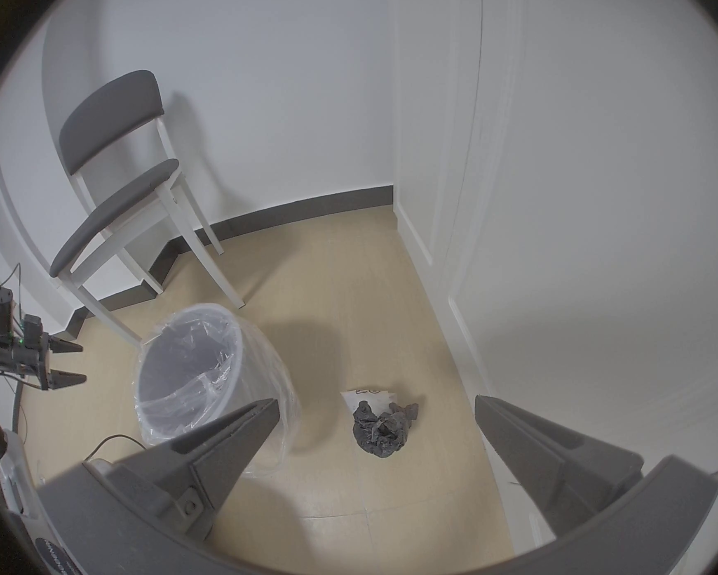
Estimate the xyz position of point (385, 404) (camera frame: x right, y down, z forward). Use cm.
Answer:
(4.8, 21.8, 36.1)

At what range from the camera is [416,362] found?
0.471 metres

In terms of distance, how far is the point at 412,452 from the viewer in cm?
34.6

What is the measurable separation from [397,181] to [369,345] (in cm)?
48.9

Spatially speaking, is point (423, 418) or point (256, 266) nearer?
point (423, 418)

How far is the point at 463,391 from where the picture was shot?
41.0cm

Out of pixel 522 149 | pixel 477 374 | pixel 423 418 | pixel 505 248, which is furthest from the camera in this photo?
pixel 423 418

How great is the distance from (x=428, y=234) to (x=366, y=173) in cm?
51.5

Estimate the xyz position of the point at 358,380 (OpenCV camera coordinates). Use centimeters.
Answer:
(-0.3, 21.2, 45.8)

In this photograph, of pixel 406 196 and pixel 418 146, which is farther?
pixel 406 196

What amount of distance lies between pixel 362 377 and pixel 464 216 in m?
0.388

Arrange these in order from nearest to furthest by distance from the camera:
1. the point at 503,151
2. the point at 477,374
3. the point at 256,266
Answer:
the point at 503,151 < the point at 477,374 < the point at 256,266

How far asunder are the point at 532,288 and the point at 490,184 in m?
0.131

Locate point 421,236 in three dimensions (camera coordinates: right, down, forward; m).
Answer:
(0.153, -0.125, 0.503)

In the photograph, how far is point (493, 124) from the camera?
6.85 inches

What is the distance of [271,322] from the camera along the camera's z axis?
58.6 cm

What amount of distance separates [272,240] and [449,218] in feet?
2.390

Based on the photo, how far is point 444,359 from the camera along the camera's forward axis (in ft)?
1.526

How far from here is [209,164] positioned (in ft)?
2.175

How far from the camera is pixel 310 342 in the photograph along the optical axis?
53.4 centimetres

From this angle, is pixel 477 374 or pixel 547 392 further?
pixel 477 374

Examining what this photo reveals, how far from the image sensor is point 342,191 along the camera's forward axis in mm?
856

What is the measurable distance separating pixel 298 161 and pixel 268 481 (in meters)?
0.970
